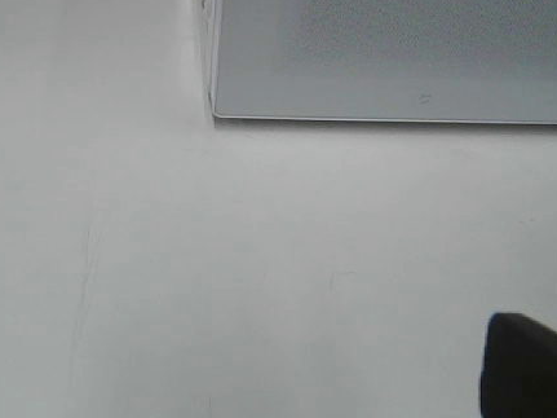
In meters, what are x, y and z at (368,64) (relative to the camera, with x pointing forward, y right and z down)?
(0.537, 0.074, -0.120)

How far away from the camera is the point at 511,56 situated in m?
0.550

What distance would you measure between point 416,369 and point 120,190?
0.259 meters

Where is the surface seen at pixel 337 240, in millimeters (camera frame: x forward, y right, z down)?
(500, 46, 24)

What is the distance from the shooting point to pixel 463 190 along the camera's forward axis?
552 millimetres

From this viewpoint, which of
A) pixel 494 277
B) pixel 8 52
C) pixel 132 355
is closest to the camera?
pixel 132 355

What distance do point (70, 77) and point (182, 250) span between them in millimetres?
229

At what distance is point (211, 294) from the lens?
1.482 feet

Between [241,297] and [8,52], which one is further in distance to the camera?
[8,52]

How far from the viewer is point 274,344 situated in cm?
43.2

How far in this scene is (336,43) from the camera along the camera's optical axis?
0.516 metres

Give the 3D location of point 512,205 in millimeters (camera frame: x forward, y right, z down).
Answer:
(548, 193, -3)

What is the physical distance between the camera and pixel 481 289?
1.595 ft

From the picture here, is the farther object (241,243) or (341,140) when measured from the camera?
(341,140)

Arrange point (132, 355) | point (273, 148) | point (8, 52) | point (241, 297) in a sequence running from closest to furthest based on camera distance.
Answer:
1. point (132, 355)
2. point (241, 297)
3. point (273, 148)
4. point (8, 52)

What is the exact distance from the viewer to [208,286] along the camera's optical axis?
0.456 meters

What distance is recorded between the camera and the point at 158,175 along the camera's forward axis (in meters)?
0.521

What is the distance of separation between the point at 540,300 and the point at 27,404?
0.364 metres

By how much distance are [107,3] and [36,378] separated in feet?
1.415

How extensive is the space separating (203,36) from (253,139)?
13.8 cm

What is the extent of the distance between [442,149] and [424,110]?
38mm

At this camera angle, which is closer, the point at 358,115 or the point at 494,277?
the point at 494,277

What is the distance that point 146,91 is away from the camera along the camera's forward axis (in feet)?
1.931
